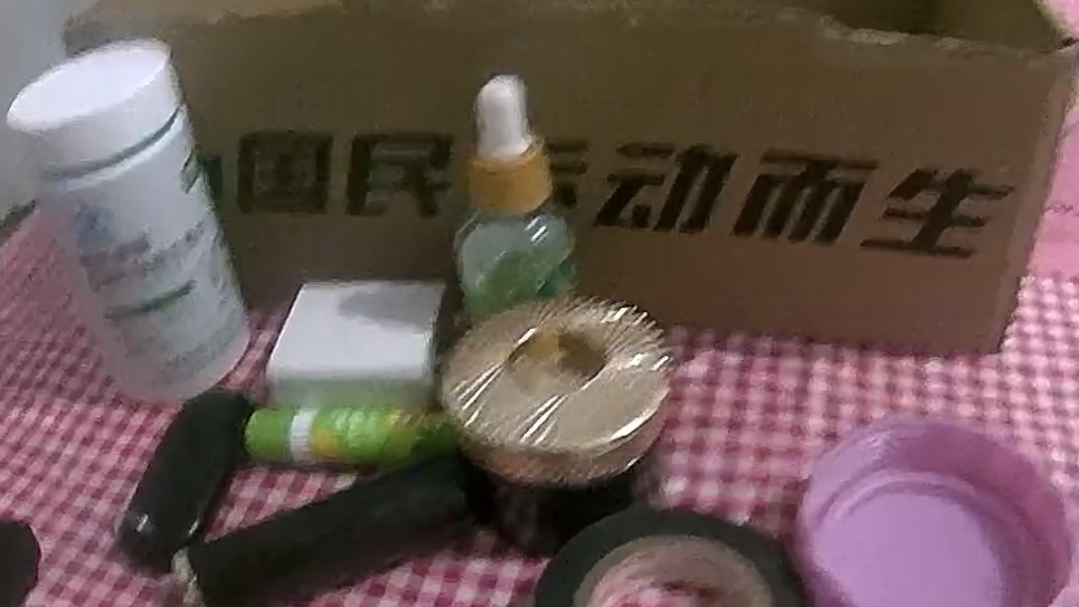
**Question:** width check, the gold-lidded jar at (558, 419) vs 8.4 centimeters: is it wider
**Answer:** No

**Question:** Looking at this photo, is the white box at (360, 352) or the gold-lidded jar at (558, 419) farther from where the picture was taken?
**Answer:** white box

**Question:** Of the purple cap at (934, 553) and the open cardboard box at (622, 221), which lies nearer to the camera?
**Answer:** purple cap

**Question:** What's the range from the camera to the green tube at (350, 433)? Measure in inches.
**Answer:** 10.8

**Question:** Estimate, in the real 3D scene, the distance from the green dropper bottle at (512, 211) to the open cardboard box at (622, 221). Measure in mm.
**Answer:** 44

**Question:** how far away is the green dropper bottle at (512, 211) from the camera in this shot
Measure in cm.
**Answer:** 25.9

